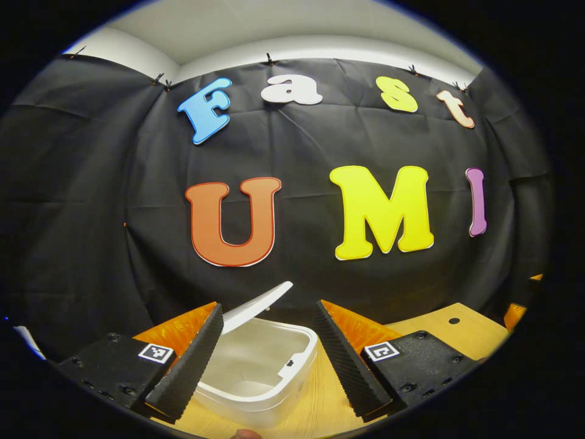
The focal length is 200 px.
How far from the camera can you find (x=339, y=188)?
55.8cm

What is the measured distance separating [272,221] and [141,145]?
67.0cm

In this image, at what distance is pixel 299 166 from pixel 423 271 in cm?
56.1

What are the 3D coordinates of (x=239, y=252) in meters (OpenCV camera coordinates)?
(-0.151, 0.106, 0.533)

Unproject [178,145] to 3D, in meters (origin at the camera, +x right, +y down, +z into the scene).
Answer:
(-0.426, -0.328, 0.601)

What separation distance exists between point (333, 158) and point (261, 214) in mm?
296

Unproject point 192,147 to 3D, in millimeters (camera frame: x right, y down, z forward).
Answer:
(-356, -303, 601)

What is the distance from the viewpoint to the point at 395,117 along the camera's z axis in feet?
1.931

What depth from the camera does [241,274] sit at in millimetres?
528

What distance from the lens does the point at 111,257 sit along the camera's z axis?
454 mm

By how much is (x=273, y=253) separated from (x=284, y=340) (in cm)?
28.7

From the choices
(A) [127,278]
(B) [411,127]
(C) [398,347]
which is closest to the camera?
(C) [398,347]

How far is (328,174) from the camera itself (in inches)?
22.34

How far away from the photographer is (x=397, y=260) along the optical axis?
0.527 m

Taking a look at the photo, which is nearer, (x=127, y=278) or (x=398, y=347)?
(x=398, y=347)

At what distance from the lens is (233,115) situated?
0.625 metres

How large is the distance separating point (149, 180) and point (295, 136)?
1.821 feet

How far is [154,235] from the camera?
53.1cm

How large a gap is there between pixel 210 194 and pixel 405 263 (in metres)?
0.658

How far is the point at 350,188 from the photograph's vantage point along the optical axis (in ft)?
1.816

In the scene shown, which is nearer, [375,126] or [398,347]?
[398,347]

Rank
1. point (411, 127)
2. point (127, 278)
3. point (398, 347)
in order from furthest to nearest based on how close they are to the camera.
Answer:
point (411, 127) → point (127, 278) → point (398, 347)
